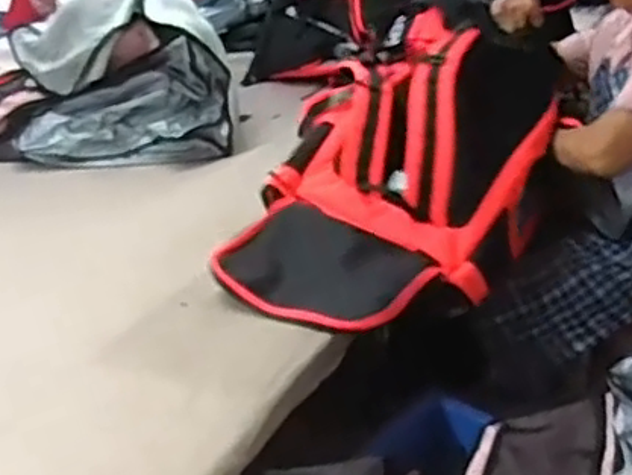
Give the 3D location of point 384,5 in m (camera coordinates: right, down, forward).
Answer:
(0.160, -0.535, 1.997)

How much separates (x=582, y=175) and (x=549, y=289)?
0.20 meters

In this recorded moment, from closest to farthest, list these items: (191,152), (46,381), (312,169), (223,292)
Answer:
1. (46,381)
2. (223,292)
3. (312,169)
4. (191,152)

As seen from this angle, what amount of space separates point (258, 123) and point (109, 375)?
1.17m

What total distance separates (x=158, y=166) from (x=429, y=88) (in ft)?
1.99

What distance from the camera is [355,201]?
1.33 metres

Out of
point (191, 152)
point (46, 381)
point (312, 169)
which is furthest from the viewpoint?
point (191, 152)

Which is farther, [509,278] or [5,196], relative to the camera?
[5,196]

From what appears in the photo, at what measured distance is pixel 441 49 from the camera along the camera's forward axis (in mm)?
1390

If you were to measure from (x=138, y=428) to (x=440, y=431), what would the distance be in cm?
51.3

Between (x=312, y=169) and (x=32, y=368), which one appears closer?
(x=32, y=368)

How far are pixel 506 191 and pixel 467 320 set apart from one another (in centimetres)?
25.2

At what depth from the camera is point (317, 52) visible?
216.5 centimetres

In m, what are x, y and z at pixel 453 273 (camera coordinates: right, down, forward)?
(0.206, 0.054, 1.276)

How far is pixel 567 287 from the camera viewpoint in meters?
1.40

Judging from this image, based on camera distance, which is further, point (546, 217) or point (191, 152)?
point (191, 152)

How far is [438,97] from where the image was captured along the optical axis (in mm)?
1296

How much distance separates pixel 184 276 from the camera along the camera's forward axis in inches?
47.84

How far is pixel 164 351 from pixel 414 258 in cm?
42.9

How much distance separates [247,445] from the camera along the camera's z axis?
898 millimetres

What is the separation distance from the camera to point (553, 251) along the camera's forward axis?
1.39 m

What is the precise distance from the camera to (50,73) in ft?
5.57

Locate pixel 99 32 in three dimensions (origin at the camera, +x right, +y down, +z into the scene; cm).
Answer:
(-39.7, -37.8, 163.8)
